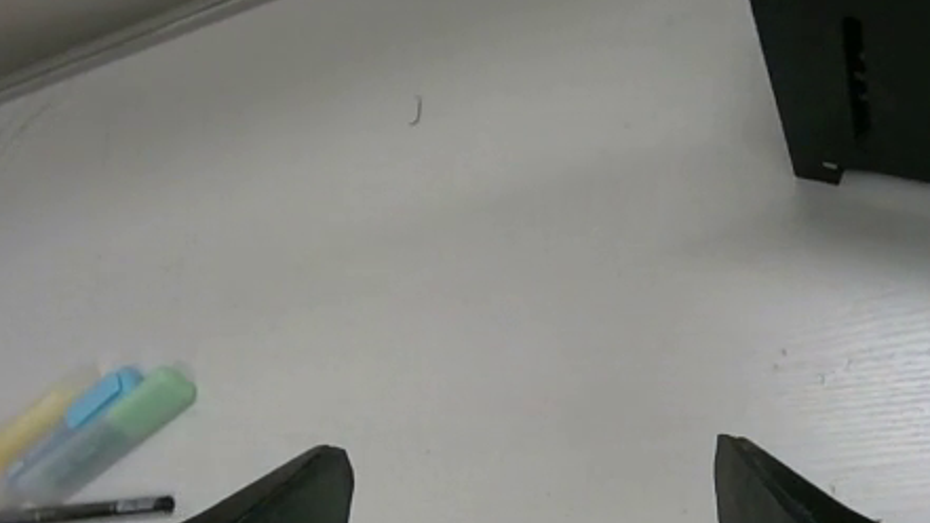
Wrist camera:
What's the depth to the green-capped highlighter at pixel x=165, y=391, in meters? Tell me briefly.
0.44m.
how far do I still have to push forward to be even with the blue-capped highlighter at pixel x=89, y=405
Give it in meters. Tell me briefly.
Around 0.19m forward.
What's the spacing between the jaw tips and the pen at pixel x=157, y=505, in meters? Tell me briefly.
Estimated at 0.36m.
The green-capped highlighter at pixel x=165, y=391 sideways from the fingers: how far, in meters? Answer in a sentence.
It comes to 0.21m to the left.
